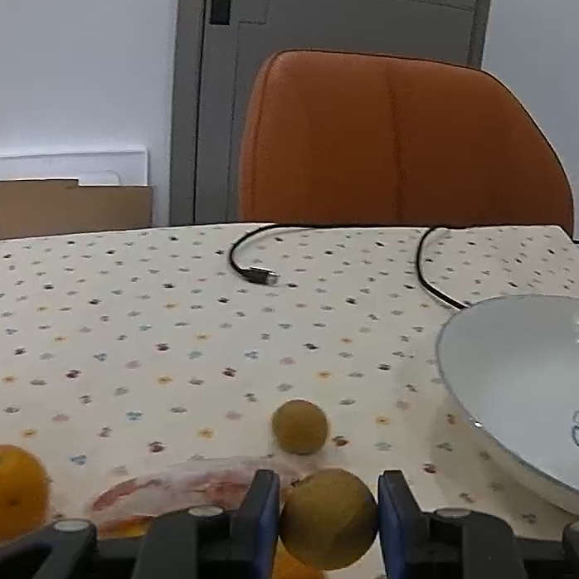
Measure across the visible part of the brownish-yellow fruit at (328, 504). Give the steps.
True size ≈ 2.3 cm
Opposite edges: (328, 469), (328, 571)
Size in pixels = 571 − 469 = 102 px
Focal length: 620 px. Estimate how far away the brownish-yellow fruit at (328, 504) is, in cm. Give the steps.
Depth = focal length × true size ÷ size in pixels = 620 × 2.3 ÷ 102 = 14.0 cm
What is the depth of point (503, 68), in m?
1.586
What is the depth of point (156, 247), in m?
0.488
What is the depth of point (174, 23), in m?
1.445
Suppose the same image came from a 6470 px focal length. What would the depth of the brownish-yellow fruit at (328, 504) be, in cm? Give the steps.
Depth = focal length × true size ÷ size in pixels = 6470 × 2.3 ÷ 102 = 145.9 cm
